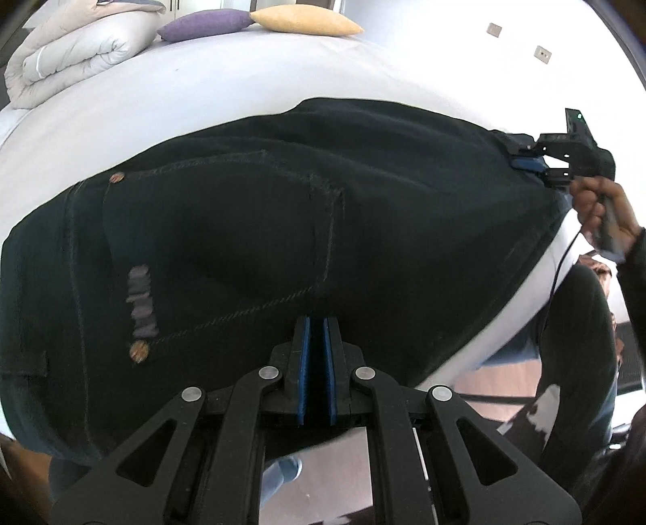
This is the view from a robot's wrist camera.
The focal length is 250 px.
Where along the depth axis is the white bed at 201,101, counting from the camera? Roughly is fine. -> Approximately 12 in.
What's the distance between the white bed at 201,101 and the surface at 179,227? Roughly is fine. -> Straight line: 12 in.
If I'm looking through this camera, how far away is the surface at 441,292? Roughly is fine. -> Approximately 5 in.
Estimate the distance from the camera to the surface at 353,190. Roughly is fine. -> Estimated at 6 in.
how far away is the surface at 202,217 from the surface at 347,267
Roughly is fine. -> I'd say 3 in.
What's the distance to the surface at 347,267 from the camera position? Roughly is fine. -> Maybe 5 in.
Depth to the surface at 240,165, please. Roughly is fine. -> Around 6 in.
